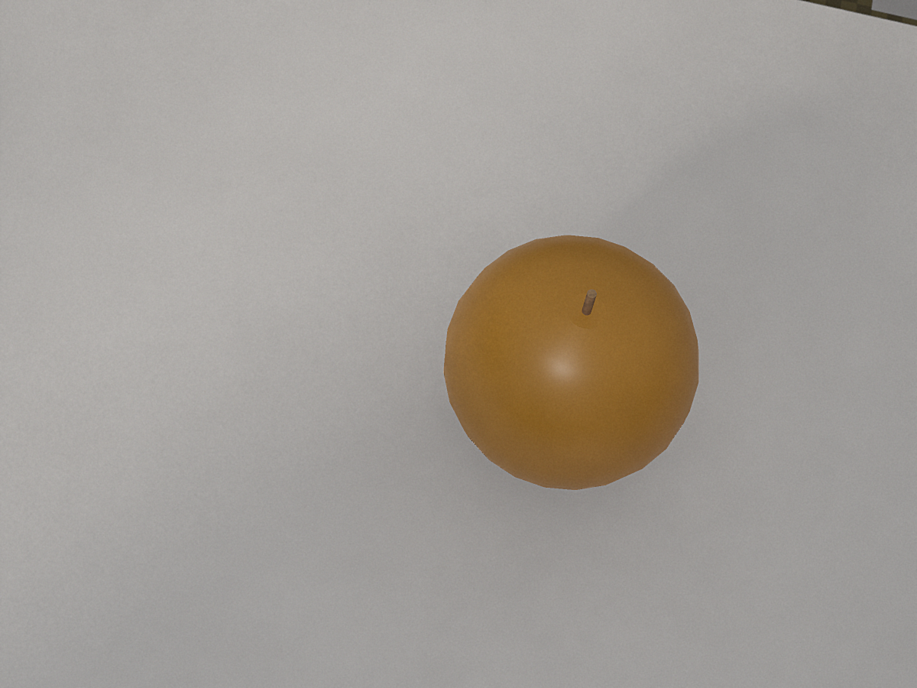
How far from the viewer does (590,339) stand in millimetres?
399

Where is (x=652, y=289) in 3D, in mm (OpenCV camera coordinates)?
(52, -15, 411)

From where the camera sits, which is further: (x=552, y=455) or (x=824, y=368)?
(x=824, y=368)

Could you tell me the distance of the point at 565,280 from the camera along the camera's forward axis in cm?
40.6

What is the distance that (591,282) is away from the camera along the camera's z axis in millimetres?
406

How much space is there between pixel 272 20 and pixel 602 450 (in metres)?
0.20

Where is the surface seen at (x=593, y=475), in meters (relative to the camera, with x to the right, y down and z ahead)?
(0.036, 0.035, 0.413)

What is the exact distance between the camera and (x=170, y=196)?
483mm

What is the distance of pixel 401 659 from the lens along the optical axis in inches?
16.79

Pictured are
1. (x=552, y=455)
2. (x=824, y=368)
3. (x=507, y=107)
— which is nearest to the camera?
(x=552, y=455)

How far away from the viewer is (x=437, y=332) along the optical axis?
469 millimetres

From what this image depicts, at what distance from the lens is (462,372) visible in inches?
16.25

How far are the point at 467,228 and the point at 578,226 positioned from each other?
1.38 inches

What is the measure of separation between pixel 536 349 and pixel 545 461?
0.103 ft

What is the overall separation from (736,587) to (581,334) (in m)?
0.10

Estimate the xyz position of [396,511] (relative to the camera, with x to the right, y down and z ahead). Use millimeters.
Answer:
(-18, 48, 444)

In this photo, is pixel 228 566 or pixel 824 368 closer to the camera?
pixel 228 566

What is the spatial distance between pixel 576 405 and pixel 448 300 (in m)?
0.09

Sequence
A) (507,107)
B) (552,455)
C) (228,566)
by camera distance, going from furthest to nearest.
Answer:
(507,107), (228,566), (552,455)

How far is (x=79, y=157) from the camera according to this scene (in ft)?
1.60

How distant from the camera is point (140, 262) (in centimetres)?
47.2

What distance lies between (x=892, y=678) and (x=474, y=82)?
0.23 metres

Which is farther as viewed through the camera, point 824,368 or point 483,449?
point 824,368
